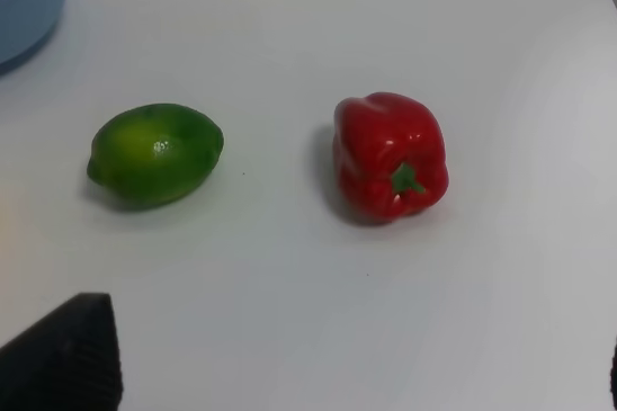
Seen from the wrist camera, the lime seen at x=154, y=154 is offset from the fingertips by thirteen centimetres left.
Only counting the approach direction, the lime seen at x=154, y=154 is forward of the fingertip plane by twenty-nine centimetres.
